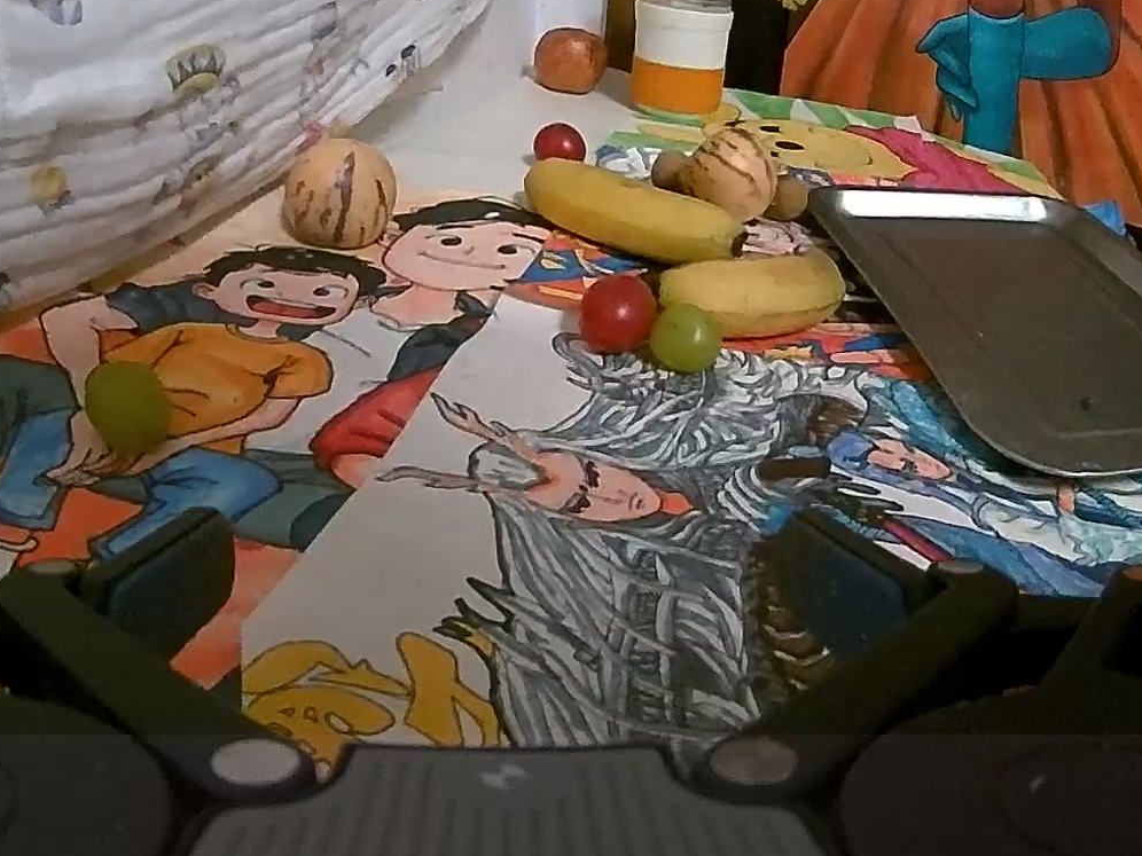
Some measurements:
to get centred horizontally in the frame, the empty metal tray at (1058, 317) needs to go left.
In the photo, the empty metal tray at (1058, 317) appears, relative to the apple, more to the right.
the depth move for the apple to reach the red tomato at (617, 311), relative to the camera, is closer
the apple is the destination; in depth from the camera, the empty metal tray at (1058, 317) goes farther
Shifting the green grape at (682, 336) onto where the empty metal tray at (1058, 317) is means going, along the camera's axes, 21.8 cm to the right, 0.5 cm up and 6.9 cm forward.
